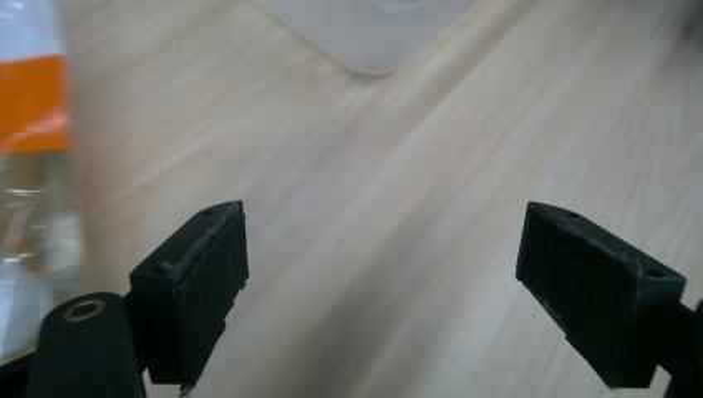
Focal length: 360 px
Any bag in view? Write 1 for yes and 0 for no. 1
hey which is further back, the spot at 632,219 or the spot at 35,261 the spot at 632,219
